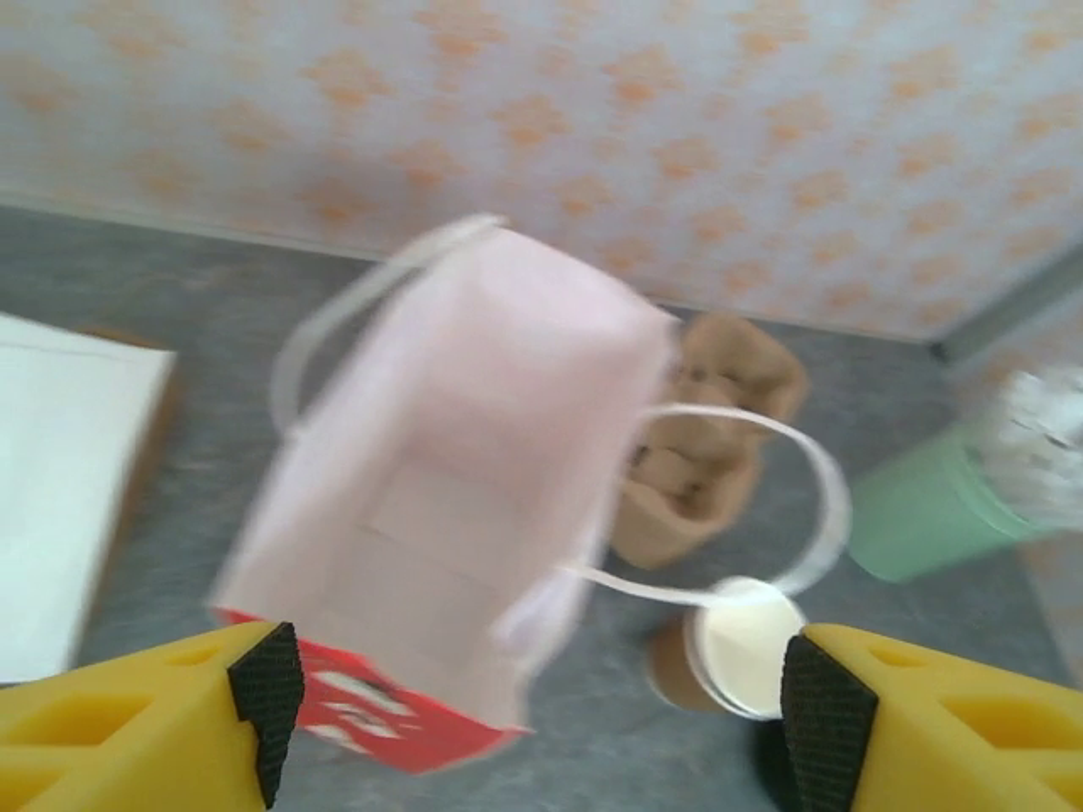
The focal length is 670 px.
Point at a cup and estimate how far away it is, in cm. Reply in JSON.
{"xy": [716, 658], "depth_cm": 42.6}
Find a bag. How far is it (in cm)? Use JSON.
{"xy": [430, 516], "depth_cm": 51.6}
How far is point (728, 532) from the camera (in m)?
0.604
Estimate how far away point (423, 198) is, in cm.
59.6
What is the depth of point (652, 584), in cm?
55.5
